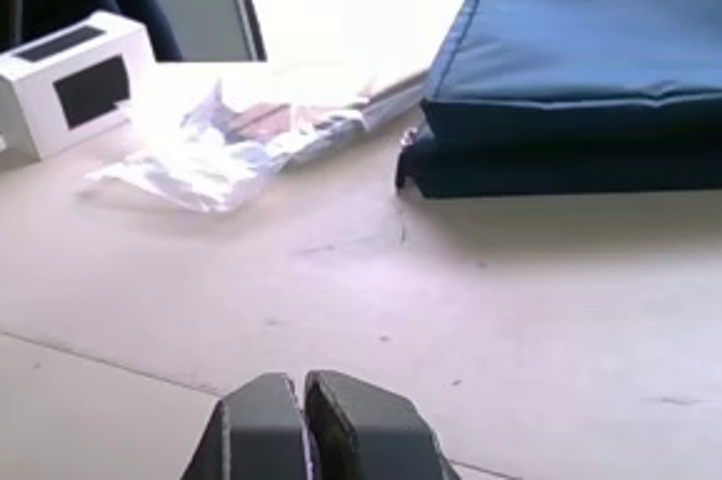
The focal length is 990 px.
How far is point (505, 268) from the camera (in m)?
0.432
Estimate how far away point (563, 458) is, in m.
0.321
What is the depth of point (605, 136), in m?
0.444
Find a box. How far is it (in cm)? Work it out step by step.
Position in the image: (58, 86)
Opposite edges: (54, 36), (93, 133)
Size in pixels = √((93 − 54)² + (133 − 36)²) = 105 px
Real size ≈ 8.2 cm
Depth = focal length × real size / size in pixels = 990 × 8.2 / 105 = 77.3 cm
